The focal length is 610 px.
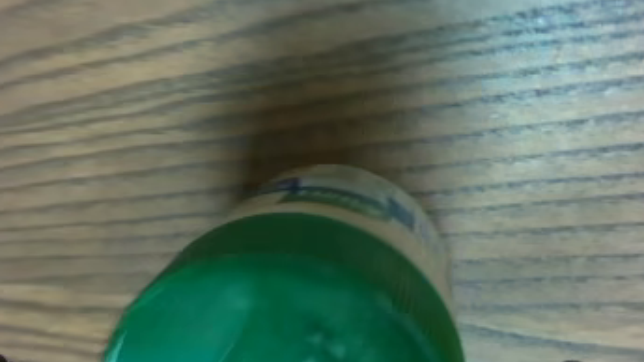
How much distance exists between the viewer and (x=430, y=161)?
17.4 cm

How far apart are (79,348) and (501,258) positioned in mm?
140

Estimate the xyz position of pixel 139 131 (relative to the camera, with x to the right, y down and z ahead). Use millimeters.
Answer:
(-57, -15, 185)

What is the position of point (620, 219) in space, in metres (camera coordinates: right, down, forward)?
(0.082, 0.010, 0.169)

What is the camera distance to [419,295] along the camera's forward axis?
103 mm

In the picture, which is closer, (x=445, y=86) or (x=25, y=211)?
(x=445, y=86)

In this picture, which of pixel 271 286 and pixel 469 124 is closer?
pixel 271 286

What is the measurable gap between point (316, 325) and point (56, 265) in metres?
0.14

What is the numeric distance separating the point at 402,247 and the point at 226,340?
0.128ft

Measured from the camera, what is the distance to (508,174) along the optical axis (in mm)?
171

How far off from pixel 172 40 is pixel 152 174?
0.137 feet

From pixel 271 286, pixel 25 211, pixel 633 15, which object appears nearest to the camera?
pixel 271 286

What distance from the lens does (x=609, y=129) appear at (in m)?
0.17

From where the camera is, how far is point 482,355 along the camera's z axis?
18.2cm

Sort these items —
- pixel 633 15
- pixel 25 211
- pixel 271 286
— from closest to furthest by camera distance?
pixel 271 286 → pixel 633 15 → pixel 25 211

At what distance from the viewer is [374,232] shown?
0.371 ft

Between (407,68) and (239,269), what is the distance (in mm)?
95

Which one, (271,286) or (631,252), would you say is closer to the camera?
(271,286)

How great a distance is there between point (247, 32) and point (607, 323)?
132 mm

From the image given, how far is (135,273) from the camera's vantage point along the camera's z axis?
7.64 inches

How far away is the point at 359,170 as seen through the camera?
17.3 cm

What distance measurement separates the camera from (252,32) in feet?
0.57

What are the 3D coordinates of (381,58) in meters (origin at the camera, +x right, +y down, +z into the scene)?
(0.017, -0.034, 0.170)
